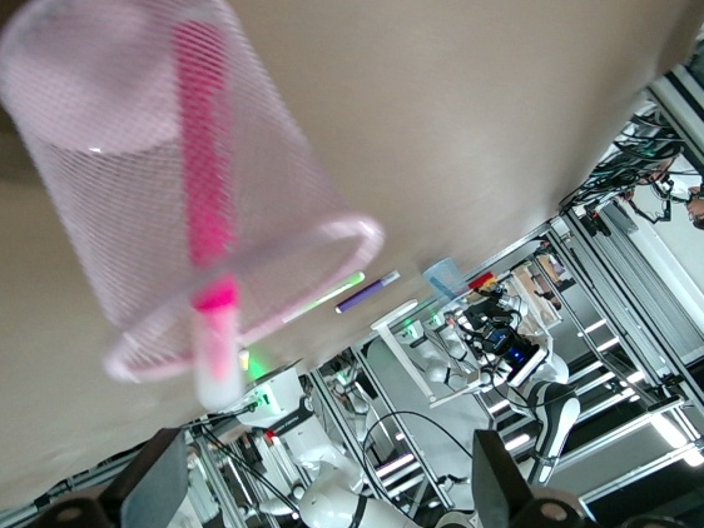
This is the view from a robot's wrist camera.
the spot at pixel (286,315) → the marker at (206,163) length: 7.7 cm.
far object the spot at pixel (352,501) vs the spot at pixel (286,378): The spot at pixel (286,378).
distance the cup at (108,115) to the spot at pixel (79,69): 1.6 cm.
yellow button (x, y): Yellow button not visible.
